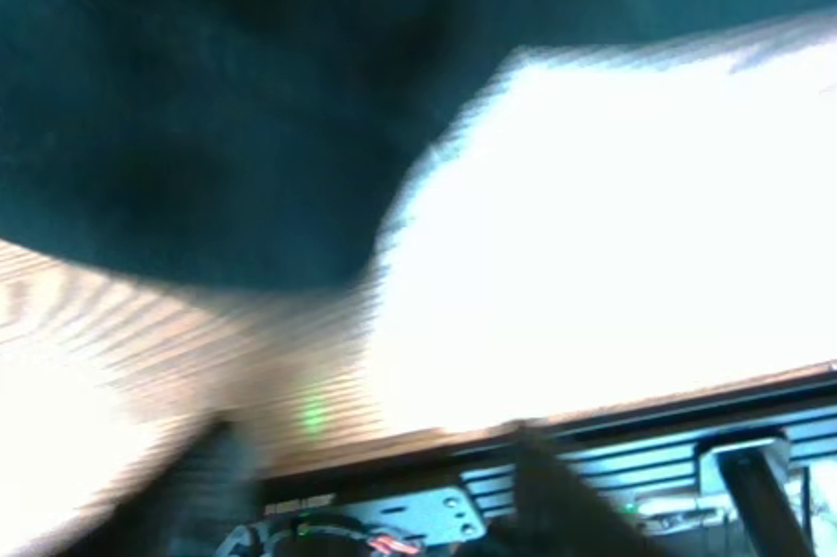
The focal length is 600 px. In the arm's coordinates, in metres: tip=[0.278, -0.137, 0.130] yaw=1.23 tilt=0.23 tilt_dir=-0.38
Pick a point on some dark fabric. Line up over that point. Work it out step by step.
Dark fabric: at (149, 79)
Going straight down, the gripper lands at: (377, 75)
Offset right in the image ≈ -0.077 m
Offset up in the image ≈ -0.001 m
Image right, in the arm's axes = (cos(yaw), sin(yaw)) = (cos(1.23), sin(1.23)) = (0.334, 0.942)
Image up, in the arm's axes = (-sin(yaw), cos(yaw)) = (-0.942, 0.334)
Move = offset right × image right + offset up × image up = -0.077 × (0.334, 0.942) + (-0.001) × (-0.942, 0.334) = (-0.025, -0.073) m
Goal = tip + move = (0.278, -0.137) + (-0.025, -0.073) = (0.253, -0.210) m
Length of the move = √((-0.025)² + (-0.073)²) = 0.077 m
Lined up before the move (within 0.02 m)? 0.077 ≥ 0.02, so no
